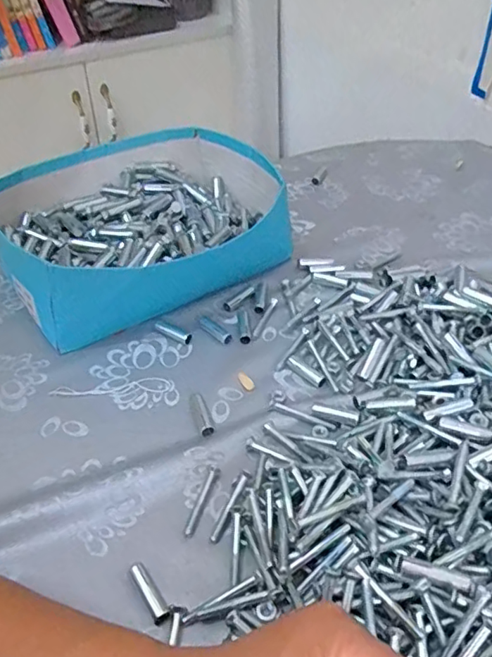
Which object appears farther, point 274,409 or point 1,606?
point 274,409

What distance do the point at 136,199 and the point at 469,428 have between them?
42.6cm

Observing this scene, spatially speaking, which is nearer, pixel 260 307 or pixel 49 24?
pixel 260 307

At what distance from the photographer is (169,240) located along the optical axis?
1.863ft

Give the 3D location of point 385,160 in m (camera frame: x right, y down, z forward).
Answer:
(0.198, -0.239, 0.814)

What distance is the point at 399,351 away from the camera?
19.78 inches

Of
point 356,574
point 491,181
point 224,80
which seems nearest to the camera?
point 356,574

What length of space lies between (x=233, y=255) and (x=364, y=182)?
30.7 cm

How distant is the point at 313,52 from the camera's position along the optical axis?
4.065ft

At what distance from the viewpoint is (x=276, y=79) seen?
4.388 ft

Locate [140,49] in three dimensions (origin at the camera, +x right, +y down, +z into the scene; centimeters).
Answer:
(-22.8, -59.7, 121.3)

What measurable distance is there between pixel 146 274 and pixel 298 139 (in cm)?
95.4

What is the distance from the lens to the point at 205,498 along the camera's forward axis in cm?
40.5

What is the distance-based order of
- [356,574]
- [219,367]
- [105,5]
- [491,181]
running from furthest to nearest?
[105,5] → [491,181] → [219,367] → [356,574]

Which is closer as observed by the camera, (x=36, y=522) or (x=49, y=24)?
(x=36, y=522)

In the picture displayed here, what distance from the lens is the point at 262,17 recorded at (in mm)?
1237

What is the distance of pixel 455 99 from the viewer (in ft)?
3.09

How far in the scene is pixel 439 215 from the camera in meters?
0.71

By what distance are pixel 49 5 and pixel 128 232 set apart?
85.0cm

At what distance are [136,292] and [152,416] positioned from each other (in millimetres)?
115

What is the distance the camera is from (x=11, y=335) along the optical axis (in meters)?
0.55

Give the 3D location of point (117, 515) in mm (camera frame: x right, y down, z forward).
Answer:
(-93, 134, 396)

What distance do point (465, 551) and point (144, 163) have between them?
0.55 meters
